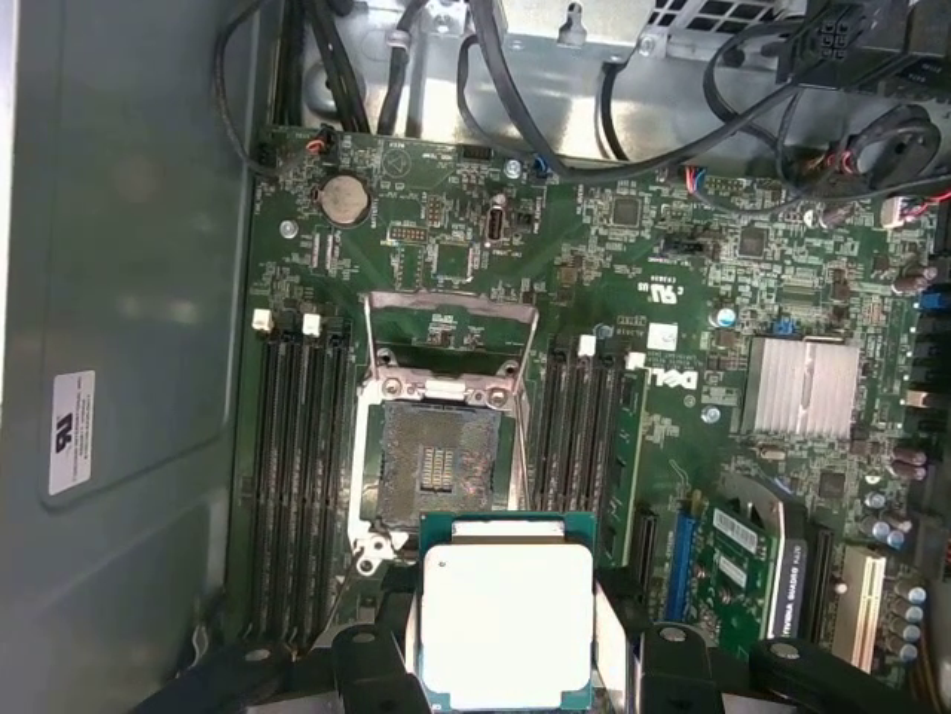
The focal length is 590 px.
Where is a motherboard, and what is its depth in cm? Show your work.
Location: (480, 333)
Opposite edges: (240, 384), (922, 427)
Size in the image = sqrt((922 - 240)**2 + (427 - 384)**2) = 683 px
Real size ~ 31.2 cm
Depth = focal length * real size / size in the image = 590 * 31.2 / 683 = 27.0 cm
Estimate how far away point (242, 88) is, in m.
0.238
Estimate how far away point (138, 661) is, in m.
0.200
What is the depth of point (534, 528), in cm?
14.9
